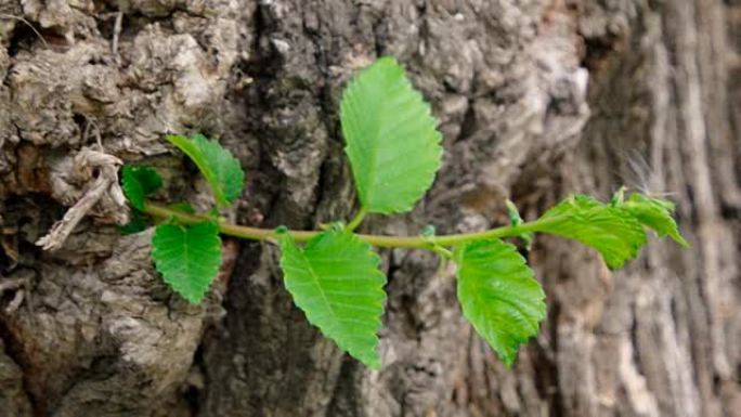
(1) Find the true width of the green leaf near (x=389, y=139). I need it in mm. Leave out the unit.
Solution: 25
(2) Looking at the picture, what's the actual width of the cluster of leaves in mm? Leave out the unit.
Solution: 77
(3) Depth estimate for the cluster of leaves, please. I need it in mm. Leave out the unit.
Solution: 354
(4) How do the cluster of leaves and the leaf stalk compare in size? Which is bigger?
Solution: cluster of leaves
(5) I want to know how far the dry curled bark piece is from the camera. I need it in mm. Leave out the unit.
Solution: 335
